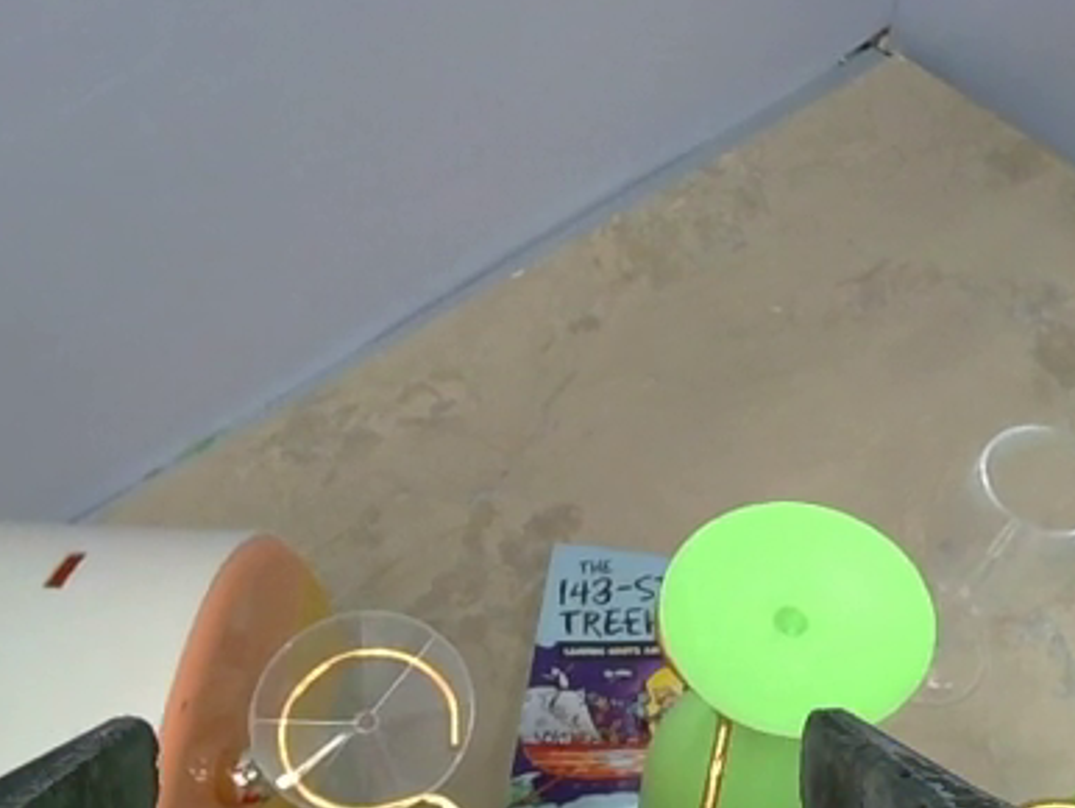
Q1. Sweeping the gripper from the image's right edge toward its left edge, which object does it meet first, the book or the disc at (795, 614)?
A1. The disc

Q2. If the book and the disc got mixed up and traded places, where would the book sit relative to the disc afterward, left or right?
A2. Right

